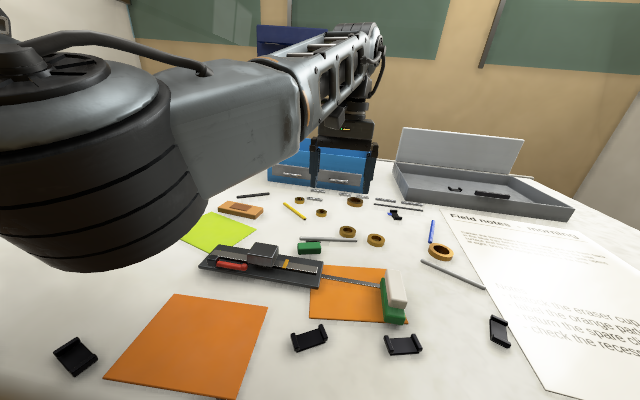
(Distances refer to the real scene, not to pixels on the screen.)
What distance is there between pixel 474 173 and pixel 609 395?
1025 millimetres

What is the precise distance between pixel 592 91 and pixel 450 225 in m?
1.930

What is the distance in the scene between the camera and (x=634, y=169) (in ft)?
5.011

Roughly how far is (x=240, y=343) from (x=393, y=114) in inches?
75.07

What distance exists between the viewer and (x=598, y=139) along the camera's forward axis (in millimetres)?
1712

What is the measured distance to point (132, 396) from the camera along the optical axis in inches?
11.11

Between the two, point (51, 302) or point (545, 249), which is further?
point (545, 249)

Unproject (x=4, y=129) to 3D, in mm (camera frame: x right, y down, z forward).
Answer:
(-110, -24, 78)

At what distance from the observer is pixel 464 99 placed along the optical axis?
5.683 ft

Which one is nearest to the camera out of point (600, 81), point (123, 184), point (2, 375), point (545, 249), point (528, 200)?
point (123, 184)

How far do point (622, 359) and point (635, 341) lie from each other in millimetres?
76

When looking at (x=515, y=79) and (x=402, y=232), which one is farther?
(x=515, y=79)

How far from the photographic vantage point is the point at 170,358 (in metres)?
0.320

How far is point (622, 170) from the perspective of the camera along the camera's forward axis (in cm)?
159.3

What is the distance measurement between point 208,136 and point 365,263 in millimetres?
485

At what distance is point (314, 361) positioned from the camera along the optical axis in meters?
0.337

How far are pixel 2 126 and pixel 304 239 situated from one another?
1.785ft

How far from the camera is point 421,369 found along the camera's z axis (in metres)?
0.339

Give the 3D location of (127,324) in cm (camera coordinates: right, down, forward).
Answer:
(-31.1, 20.1, 36.3)

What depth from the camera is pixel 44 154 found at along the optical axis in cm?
8.2

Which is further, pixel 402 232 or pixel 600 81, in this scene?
pixel 600 81

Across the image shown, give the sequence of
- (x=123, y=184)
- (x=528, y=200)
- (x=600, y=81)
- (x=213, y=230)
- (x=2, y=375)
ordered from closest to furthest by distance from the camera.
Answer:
(x=123, y=184) → (x=2, y=375) → (x=213, y=230) → (x=528, y=200) → (x=600, y=81)

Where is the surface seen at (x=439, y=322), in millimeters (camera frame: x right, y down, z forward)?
(220, 226, 414)
